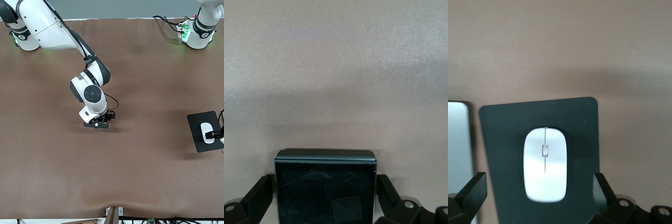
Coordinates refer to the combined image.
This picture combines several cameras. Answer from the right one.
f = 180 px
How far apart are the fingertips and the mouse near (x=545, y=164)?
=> The mouse near (x=545, y=164) sits 0.078 metres from the gripper's fingertips.
